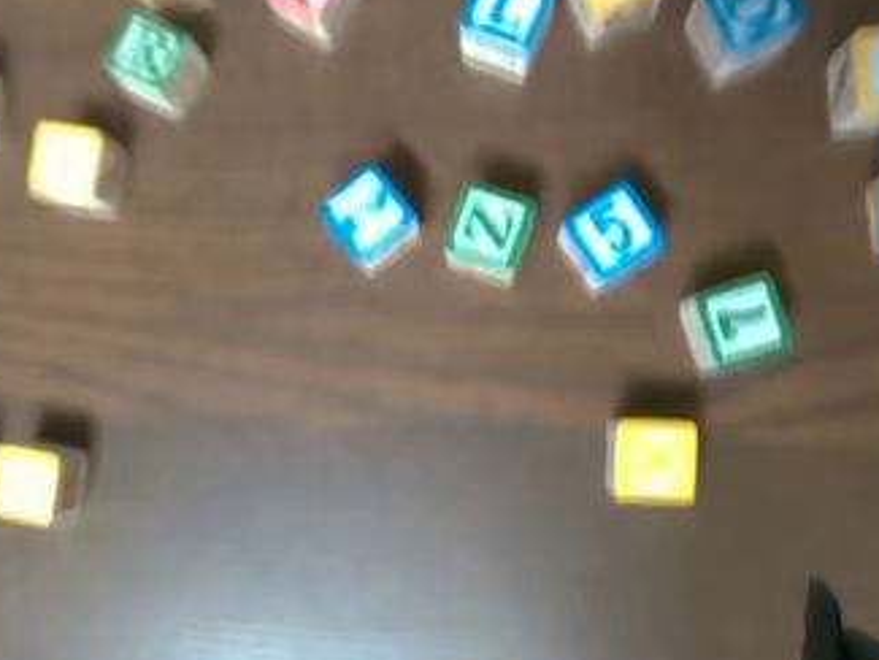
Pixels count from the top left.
Which way would a fan aimed from the yellow cube at x=653, y=444 at the green-topped cube at x=496, y=215 push the air, right or left as seen by the camera?
left

In image coordinates where y increases downward, which object has the smaller y value: the blue-faced cube at x=507, y=14 or the yellow cube at x=653, y=444?
the blue-faced cube

A curtain drawn across the picture starting from the right side would cover which first, the yellow cube at x=653, y=444 or the green-topped cube at x=496, y=215?
the yellow cube

